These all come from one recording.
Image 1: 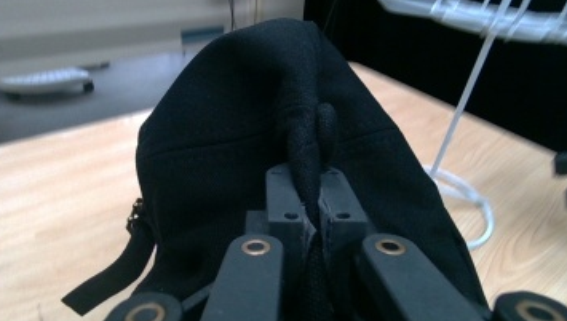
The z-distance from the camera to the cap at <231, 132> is 132mm.
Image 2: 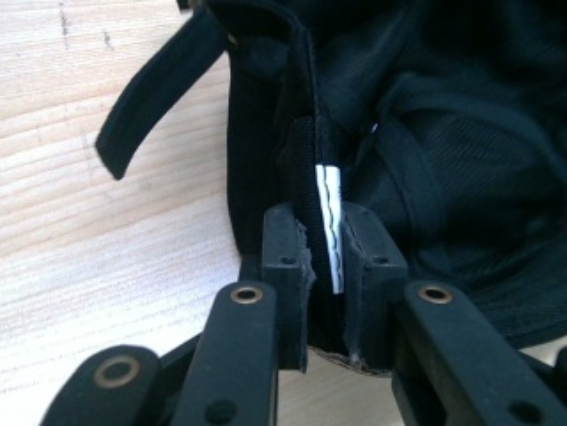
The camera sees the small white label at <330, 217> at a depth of 90mm.
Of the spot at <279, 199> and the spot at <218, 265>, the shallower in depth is the spot at <279, 199>.
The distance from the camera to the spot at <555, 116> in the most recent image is 168mm.
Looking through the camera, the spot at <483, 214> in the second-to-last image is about 403mm away.
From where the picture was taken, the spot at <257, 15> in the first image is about 1662mm away.
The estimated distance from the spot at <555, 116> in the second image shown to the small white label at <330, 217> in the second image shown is 139mm.
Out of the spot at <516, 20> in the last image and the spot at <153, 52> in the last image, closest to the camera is the spot at <516, 20> in the last image.
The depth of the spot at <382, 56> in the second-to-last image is 1375mm.
